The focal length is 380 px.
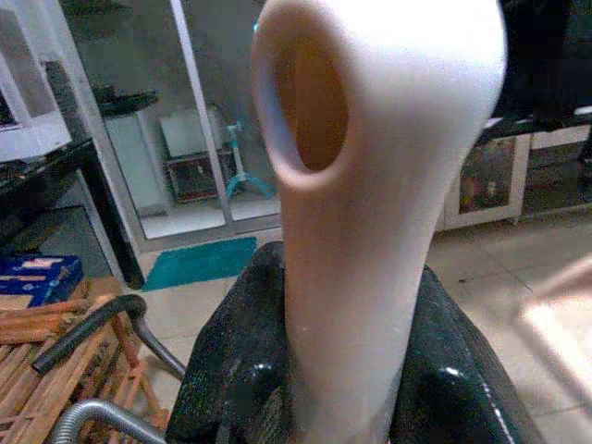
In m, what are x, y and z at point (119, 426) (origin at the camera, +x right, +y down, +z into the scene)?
(-0.335, 0.389, 0.711)

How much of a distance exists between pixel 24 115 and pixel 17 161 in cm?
13.8

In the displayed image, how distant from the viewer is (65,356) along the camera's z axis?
666 mm

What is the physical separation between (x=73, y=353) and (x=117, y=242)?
887 mm

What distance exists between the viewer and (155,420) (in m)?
0.893

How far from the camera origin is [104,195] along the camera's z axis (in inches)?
55.77

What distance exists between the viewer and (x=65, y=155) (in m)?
1.159

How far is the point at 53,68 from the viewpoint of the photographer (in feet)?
4.003

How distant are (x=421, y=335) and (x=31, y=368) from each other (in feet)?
2.627

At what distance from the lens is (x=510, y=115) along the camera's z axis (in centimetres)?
66.5

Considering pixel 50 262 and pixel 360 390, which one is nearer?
pixel 360 390

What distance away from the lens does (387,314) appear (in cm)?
5.4

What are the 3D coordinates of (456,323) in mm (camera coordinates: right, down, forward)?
(29, 18, 67)

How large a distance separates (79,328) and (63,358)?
0.184 ft

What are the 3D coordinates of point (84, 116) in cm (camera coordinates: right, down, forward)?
(-77.4, -38.4, 137.1)

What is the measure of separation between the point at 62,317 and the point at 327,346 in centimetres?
85.1

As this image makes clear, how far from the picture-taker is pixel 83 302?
0.794 m

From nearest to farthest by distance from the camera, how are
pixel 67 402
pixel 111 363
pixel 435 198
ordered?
1. pixel 435 198
2. pixel 67 402
3. pixel 111 363

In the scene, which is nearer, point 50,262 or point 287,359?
point 287,359

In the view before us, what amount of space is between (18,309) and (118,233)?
0.671 m

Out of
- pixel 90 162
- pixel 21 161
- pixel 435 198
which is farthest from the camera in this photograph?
pixel 90 162

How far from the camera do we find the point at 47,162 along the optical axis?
1.088 meters
